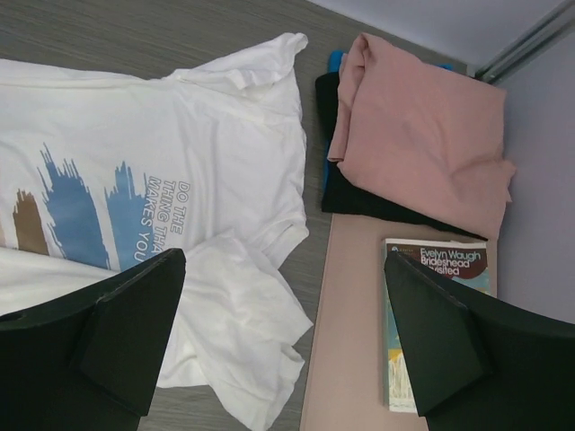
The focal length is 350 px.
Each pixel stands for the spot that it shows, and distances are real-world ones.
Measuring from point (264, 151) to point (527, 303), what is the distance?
0.38 metres

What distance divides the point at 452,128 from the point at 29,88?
51.7 centimetres

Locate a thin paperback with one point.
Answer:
(398, 328)

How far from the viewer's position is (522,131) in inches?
20.04

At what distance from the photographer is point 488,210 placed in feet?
1.47

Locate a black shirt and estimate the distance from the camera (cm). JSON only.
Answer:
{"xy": [359, 199], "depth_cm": 42.8}

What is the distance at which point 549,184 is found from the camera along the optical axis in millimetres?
442

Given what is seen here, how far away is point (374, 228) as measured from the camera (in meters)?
0.46

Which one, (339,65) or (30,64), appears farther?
(339,65)

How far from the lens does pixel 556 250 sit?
0.41 m

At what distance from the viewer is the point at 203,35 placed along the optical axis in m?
0.47

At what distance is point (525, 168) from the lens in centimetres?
48.5

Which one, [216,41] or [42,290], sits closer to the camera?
[42,290]

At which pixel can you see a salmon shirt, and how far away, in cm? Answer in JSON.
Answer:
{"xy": [422, 117], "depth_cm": 45.5}

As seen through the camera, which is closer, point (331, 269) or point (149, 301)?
point (149, 301)

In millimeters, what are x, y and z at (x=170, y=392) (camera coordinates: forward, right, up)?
(366, -124, -186)

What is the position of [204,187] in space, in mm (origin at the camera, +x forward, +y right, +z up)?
(419, -100, 33)

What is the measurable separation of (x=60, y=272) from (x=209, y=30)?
35.2cm

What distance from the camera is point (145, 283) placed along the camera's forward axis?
109mm

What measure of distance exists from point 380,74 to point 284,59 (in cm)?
12.8
